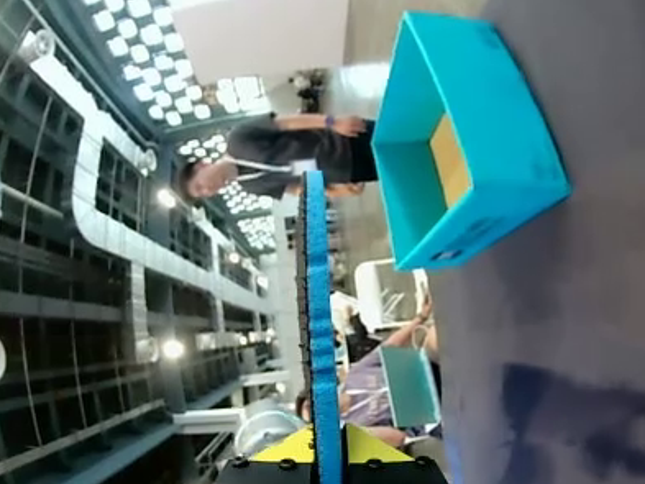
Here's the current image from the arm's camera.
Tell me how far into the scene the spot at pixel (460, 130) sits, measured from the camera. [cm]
Roughly 33.4 cm.
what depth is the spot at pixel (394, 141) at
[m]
It's about 0.746 m away.
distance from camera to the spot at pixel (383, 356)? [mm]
I'd say 1347 mm.
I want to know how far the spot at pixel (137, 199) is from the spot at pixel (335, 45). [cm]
That's roughly 481.3 cm.
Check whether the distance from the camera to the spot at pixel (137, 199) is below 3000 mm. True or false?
false
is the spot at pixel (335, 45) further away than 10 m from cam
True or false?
false
